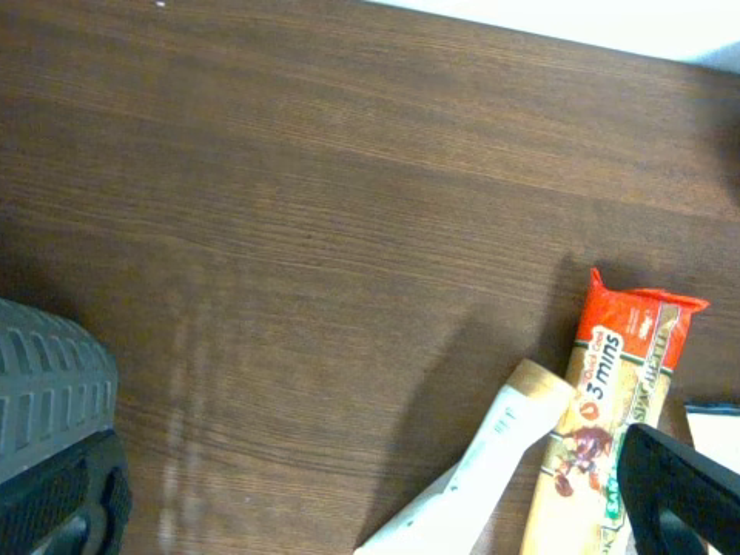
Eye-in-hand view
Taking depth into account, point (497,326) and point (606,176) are 17.5 centimetres apart.
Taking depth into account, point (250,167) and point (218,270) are 9.4 centimetres apart.
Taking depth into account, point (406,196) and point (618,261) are 20.1 centimetres apart.
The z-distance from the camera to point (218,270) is 42.2 centimetres.
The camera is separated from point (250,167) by 43.5 centimetres.
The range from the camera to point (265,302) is 42.1 centimetres.
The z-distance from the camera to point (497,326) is 43.1 centimetres.
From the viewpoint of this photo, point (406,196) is 44.1 centimetres away.
